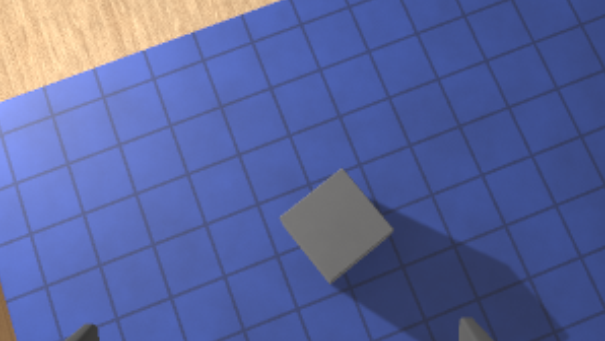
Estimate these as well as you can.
Which is closer to the camera if you compare the spot at pixel column 21, row 289 and the spot at pixel column 53, row 39?
The spot at pixel column 21, row 289

Depth-wise, which is further back, the block located at column 335, row 226 or the spot at pixel column 120, row 128?
The spot at pixel column 120, row 128

Quick one: depth of the spot at pixel column 303, row 159, in meters?
0.48 m

